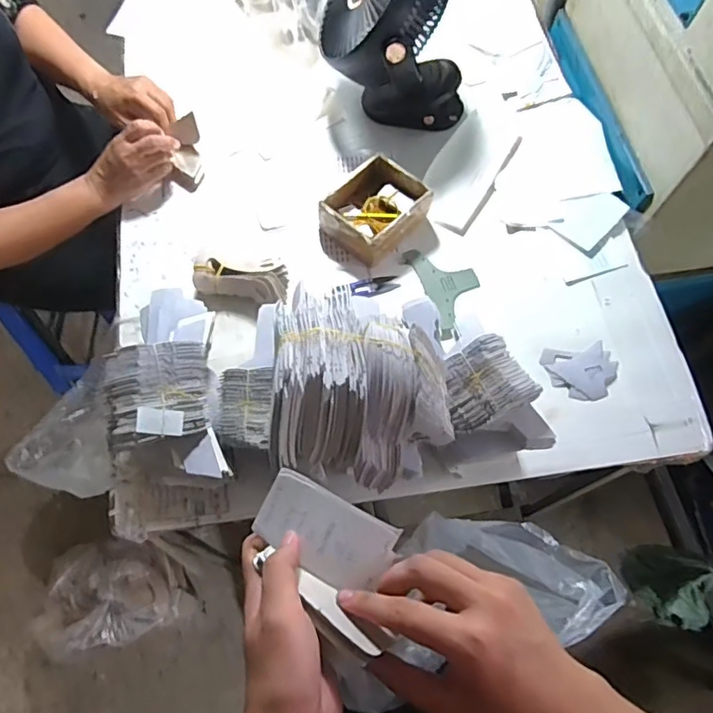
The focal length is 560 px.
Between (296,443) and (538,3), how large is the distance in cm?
98.6

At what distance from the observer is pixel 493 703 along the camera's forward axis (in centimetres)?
32.9

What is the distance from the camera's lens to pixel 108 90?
0.784m

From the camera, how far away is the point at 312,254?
79.1 cm

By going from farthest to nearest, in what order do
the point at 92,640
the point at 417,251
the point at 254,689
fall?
the point at 92,640 > the point at 417,251 > the point at 254,689

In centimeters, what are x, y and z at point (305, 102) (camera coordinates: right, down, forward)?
(-8.1, -40.9, 89.8)

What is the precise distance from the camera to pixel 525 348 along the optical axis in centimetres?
73.3

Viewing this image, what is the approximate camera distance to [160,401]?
1.669ft

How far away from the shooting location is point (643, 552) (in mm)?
1080

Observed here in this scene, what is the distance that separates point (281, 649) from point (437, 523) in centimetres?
20.1

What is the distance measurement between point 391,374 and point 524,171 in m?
0.540

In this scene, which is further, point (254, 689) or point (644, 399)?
point (644, 399)

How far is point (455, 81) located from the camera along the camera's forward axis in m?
0.846

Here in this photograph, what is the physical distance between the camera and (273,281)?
715 millimetres

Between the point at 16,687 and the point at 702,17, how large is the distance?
5.867ft

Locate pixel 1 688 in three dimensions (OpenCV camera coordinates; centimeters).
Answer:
(-81.8, 76.5, 128.9)

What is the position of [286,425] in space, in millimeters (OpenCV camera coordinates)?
(-55, 54, 439)

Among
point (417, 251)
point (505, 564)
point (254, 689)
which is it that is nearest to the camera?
point (254, 689)

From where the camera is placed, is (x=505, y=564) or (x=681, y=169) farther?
(x=681, y=169)

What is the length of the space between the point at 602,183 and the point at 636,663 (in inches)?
46.71

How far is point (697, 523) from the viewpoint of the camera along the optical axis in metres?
1.304

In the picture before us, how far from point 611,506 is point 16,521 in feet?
5.021

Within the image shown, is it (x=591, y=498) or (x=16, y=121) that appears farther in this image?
(x=591, y=498)
